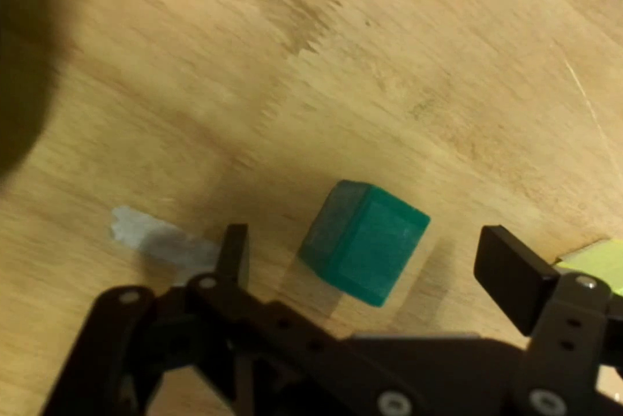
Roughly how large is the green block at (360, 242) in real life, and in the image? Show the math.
True span: about 3.3 cm
Edges: (335, 286), (388, 193)
Apparent span = sqrt((388 - 335)^2 + (286 - 193)^2) = 107 px
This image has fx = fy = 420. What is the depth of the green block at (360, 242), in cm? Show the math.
Distance = focal length * true span / apparent span = 420 * 3.3 / 107 = 13.0 cm
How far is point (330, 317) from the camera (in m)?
0.17
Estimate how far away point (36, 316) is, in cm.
14.3
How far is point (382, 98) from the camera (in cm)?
15.9
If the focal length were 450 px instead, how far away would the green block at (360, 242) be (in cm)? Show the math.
Distance = focal length * true span / apparent span = 450 * 3.3 / 107 = 13.9 cm
